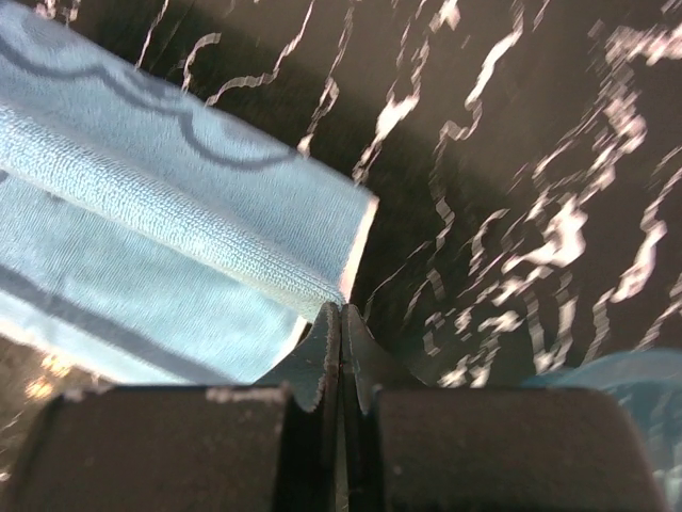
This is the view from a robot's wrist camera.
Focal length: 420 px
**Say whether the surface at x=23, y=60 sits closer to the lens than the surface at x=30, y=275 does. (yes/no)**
yes

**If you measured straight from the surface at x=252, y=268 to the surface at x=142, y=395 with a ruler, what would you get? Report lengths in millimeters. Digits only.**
121

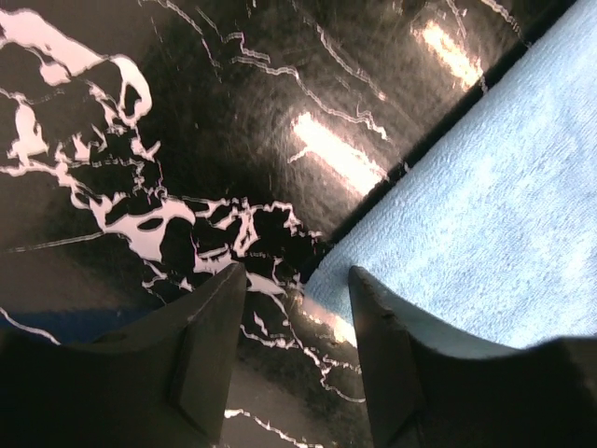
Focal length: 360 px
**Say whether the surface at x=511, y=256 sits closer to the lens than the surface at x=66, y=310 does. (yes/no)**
no

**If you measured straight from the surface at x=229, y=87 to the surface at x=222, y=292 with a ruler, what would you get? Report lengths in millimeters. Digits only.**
74

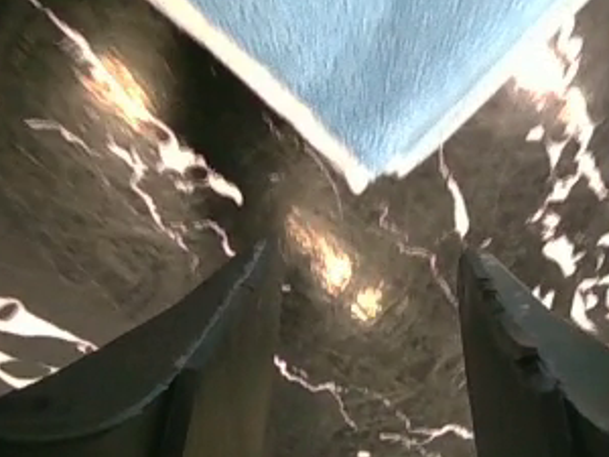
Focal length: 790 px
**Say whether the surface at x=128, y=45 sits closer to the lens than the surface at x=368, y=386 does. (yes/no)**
yes

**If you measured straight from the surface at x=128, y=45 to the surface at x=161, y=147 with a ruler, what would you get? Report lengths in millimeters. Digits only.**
29

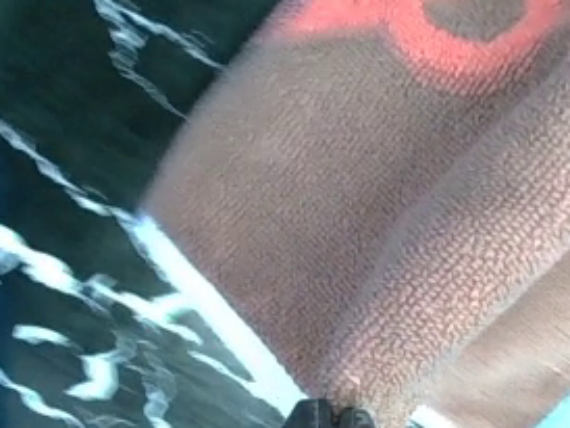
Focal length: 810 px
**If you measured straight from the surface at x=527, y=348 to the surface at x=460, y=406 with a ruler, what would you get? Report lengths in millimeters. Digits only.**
27

